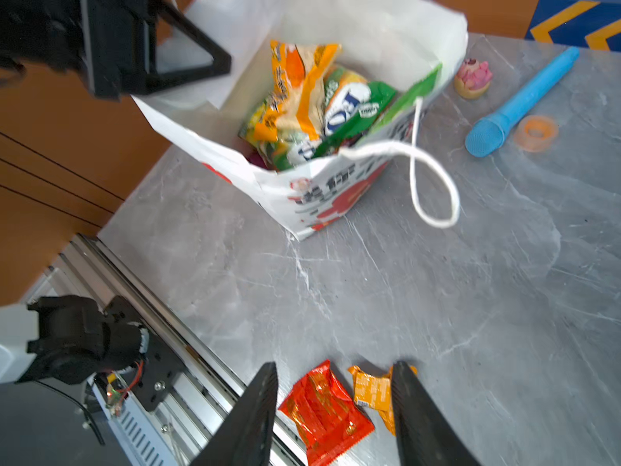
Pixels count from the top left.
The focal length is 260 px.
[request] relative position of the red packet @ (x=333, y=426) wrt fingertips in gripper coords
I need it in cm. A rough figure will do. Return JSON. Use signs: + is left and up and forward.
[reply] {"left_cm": 0, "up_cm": -24, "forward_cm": 11}
